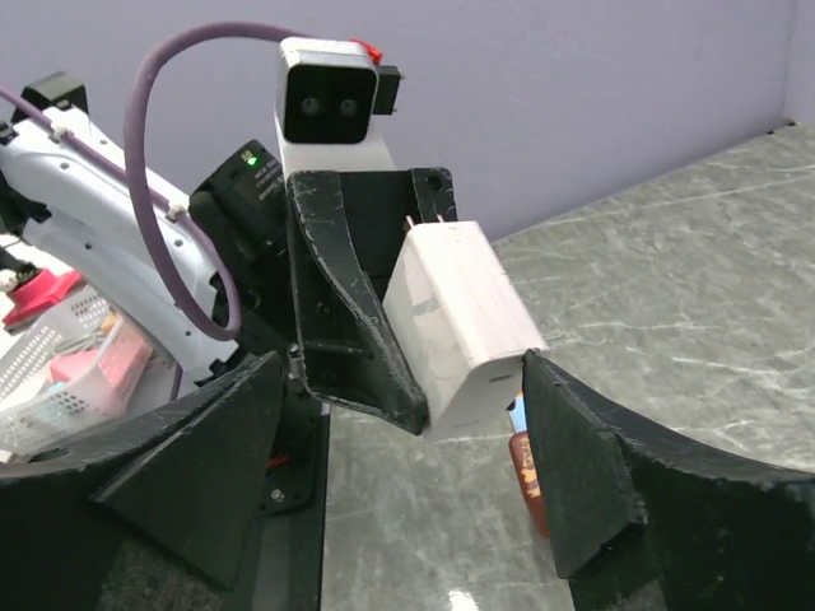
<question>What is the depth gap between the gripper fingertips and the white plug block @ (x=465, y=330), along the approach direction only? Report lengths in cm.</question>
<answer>Still 0.7 cm.</answer>
